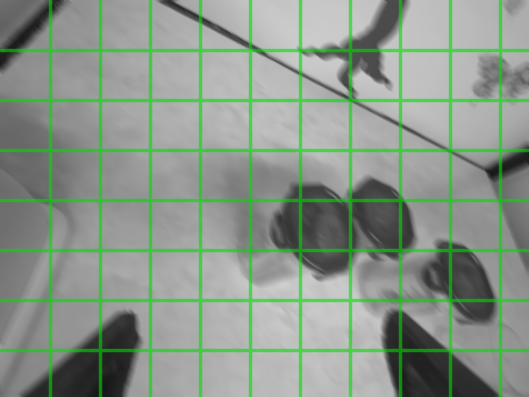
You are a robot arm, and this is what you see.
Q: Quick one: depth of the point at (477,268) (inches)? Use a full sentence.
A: From the lens, the point at (477,268) is about 13.4 inches away.
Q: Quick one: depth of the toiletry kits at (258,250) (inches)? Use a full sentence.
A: From the viewpoint of this photo, the toiletry kits at (258,250) is 12.0 inches away.
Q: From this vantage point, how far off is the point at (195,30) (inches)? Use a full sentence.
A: Measured from the camera, the point at (195,30) is 19.1 inches away.
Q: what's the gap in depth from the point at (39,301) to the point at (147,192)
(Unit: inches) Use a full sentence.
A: The point at (147,192) sits deeper in the scene than the point at (39,301), by 3.6 inches.
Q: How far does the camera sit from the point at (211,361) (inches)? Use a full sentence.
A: Measured from the camera, the point at (211,361) is 12.0 inches away.
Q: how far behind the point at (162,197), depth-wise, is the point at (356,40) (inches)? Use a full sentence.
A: The difference in camera distance, the point at (356,40) minus the point at (162,197), is 8.5 inches.
